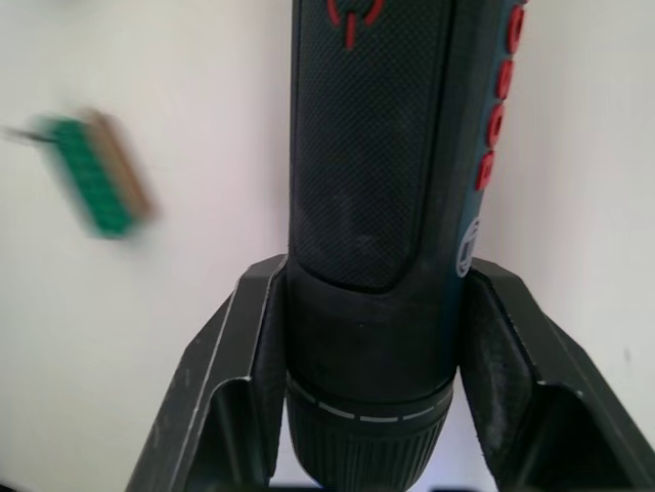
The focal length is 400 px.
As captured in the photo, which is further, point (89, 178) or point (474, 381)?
point (89, 178)

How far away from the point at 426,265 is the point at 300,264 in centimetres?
2.3

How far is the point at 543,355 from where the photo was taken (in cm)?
6.0

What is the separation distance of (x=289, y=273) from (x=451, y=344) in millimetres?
35

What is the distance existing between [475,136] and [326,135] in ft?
0.076

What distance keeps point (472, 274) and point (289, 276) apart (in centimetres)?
3.6

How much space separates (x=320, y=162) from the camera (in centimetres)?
6.7

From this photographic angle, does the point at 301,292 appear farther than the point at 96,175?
No

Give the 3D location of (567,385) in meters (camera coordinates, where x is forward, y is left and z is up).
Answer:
(0.057, -0.034, -0.020)

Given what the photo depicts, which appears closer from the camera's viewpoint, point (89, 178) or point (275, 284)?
point (275, 284)

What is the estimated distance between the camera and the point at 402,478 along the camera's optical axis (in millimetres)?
87

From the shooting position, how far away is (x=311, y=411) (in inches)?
3.27

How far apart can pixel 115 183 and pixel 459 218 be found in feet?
0.441

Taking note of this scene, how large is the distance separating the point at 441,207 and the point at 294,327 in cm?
3.7

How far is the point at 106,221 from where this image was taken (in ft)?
0.499

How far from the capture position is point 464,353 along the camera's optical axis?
8.2 centimetres

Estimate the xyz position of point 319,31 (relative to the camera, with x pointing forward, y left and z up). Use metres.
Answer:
(0.061, 0.002, 0.033)

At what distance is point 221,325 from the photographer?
2.62 inches

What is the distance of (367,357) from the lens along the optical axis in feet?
0.240

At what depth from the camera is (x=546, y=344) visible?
0.061m

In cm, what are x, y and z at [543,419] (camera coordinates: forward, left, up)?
(5.9, -3.2, -2.6)
